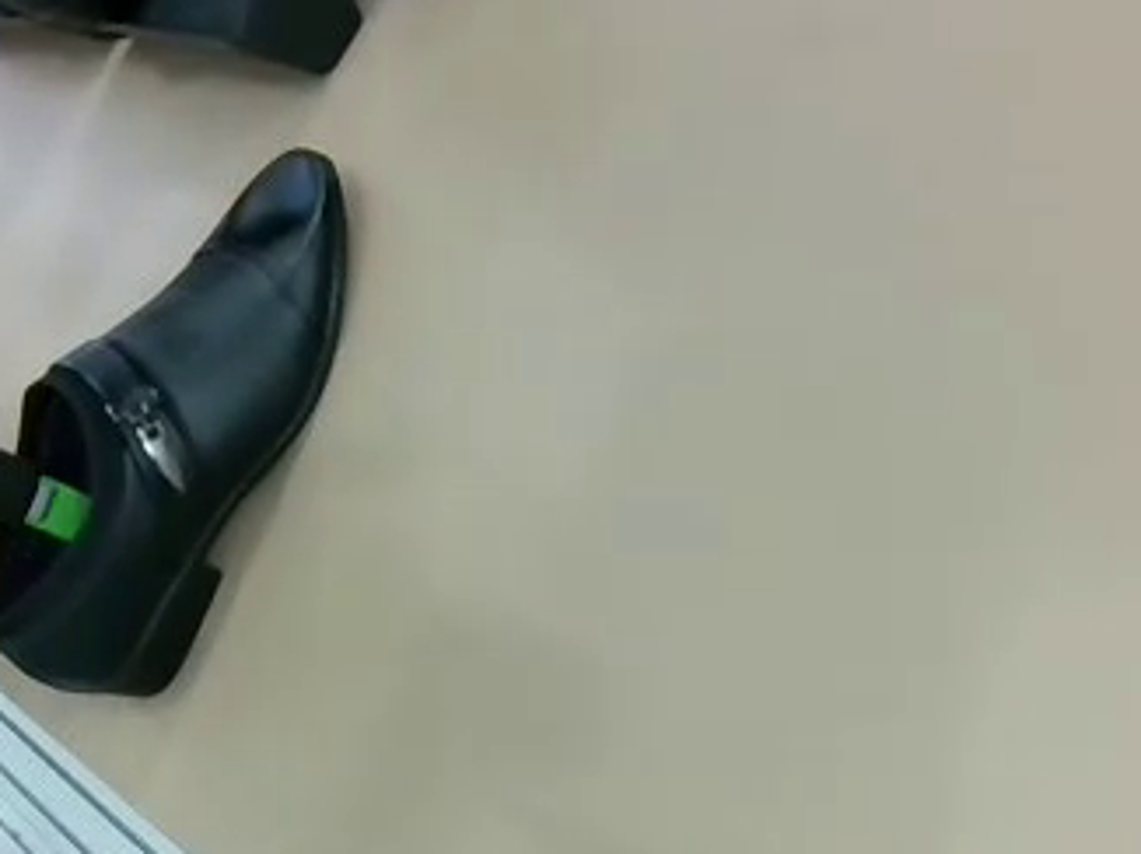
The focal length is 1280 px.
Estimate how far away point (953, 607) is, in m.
0.39
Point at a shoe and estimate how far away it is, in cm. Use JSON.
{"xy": [176, 411], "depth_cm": 53.2}
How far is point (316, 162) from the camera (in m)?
0.58
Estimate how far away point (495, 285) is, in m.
0.53
